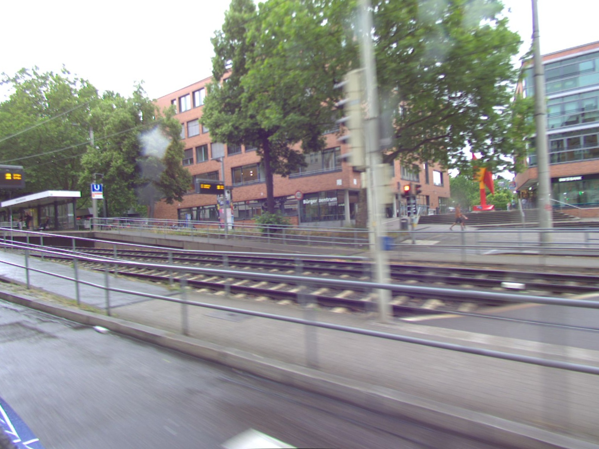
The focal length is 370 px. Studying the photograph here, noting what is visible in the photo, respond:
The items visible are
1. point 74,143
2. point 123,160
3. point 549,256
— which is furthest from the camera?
point 74,143

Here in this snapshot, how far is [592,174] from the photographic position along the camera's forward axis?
3474 cm

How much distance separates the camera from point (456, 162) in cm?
2413

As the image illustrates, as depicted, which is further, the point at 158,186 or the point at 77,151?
the point at 77,151

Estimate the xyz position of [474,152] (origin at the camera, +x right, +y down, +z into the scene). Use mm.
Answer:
(10406, -4171, 22227)

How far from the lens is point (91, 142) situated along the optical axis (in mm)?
39306

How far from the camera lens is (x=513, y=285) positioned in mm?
8030

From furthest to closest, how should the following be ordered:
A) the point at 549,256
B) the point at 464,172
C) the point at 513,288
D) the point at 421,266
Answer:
the point at 464,172 > the point at 549,256 > the point at 421,266 > the point at 513,288

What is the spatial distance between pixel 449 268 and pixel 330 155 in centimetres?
2681

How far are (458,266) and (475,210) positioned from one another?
26.2 m

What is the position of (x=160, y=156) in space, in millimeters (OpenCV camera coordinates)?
(-12563, -5959, 33570)

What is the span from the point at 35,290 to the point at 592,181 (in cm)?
4332

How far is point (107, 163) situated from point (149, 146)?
3.78m

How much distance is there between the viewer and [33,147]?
120 ft

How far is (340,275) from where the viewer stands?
10.8 metres

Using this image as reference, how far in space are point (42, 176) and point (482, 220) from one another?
4568cm

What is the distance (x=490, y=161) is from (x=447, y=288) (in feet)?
43.8

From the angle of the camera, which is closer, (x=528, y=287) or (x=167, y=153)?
(x=528, y=287)

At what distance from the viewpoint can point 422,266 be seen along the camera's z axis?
38.6 feet

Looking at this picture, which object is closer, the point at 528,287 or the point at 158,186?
the point at 528,287

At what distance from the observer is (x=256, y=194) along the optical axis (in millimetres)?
39095

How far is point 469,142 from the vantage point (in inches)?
732

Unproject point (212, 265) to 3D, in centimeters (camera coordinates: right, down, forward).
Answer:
(-327, 151, 1401)
